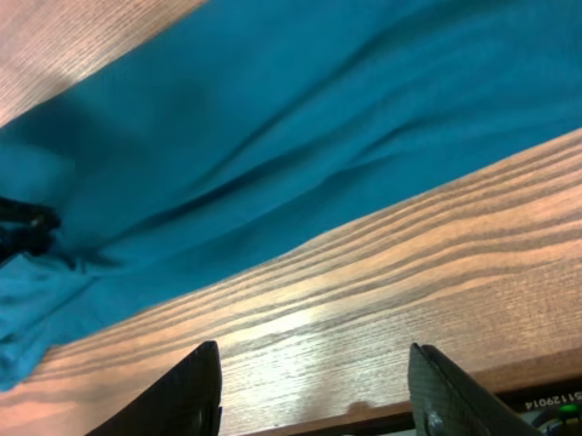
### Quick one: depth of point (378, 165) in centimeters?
25 cm

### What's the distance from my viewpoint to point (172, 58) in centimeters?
28 cm

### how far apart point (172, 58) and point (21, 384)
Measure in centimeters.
42 cm

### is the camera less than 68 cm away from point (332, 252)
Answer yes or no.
yes

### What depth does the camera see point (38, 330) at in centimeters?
40 cm

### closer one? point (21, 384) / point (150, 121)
point (150, 121)

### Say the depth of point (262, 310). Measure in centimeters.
32 cm

